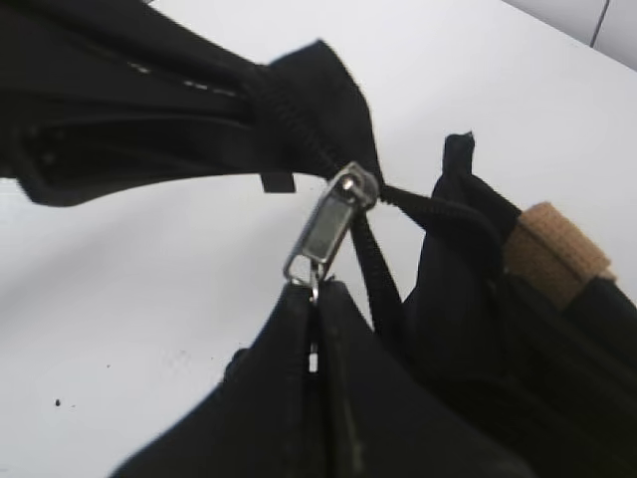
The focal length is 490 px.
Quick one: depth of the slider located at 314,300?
0.106 m
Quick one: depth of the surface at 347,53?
0.465 m
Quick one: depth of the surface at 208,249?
0.375 m
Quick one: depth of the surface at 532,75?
0.418 m
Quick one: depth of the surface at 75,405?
0.333 m
